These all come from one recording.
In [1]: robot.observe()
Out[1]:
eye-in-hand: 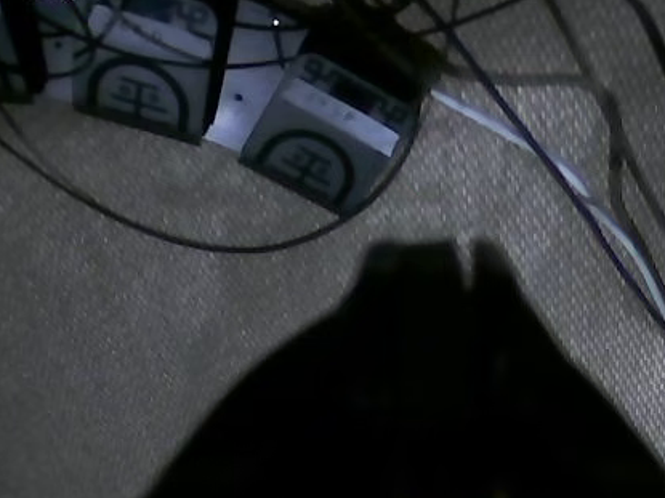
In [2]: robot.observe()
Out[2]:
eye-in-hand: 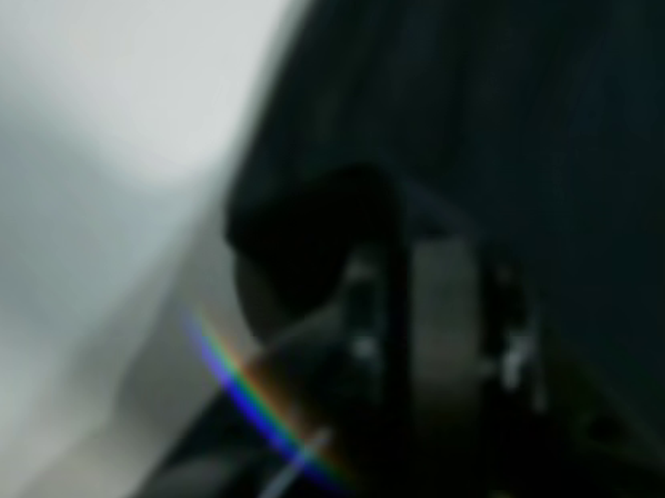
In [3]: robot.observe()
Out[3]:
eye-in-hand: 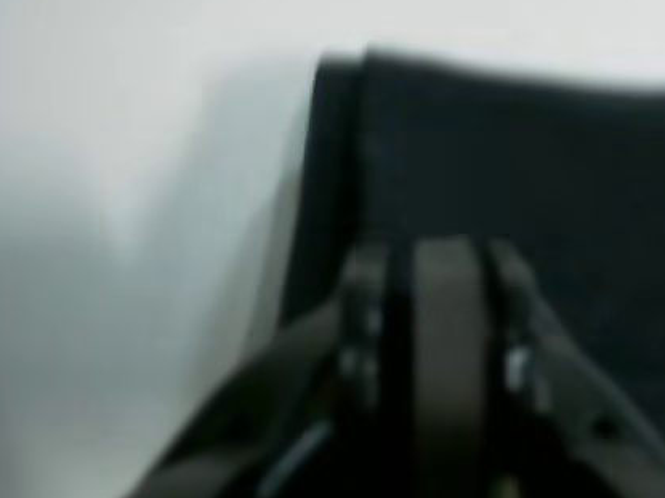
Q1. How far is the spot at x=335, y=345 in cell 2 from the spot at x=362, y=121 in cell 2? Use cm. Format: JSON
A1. {"answer_cm": 13.8}

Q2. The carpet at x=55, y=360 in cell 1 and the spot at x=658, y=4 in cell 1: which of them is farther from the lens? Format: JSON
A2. {"answer": "carpet at x=55, y=360 in cell 1"}

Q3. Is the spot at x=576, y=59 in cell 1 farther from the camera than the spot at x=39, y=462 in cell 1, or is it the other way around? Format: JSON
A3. {"answer": "spot at x=39, y=462 in cell 1"}

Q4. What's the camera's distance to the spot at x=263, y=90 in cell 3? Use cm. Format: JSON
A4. {"answer_cm": 20.7}

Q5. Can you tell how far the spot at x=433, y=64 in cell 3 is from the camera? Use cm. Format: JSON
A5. {"answer_cm": 19.5}

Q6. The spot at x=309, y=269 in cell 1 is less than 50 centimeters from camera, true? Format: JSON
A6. {"answer": false}

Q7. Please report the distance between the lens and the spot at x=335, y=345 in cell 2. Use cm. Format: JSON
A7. {"answer_cm": 9.5}

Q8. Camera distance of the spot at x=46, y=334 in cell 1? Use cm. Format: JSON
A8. {"answer_cm": 78.6}

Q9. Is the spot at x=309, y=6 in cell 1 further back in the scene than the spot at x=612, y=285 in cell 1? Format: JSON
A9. {"answer": false}

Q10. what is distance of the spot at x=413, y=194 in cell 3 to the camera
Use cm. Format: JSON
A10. {"answer_cm": 18.2}

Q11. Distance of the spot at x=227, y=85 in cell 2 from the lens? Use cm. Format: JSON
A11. {"answer_cm": 23.0}

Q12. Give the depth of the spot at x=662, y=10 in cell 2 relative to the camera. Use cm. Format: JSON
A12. {"answer_cm": 23.6}

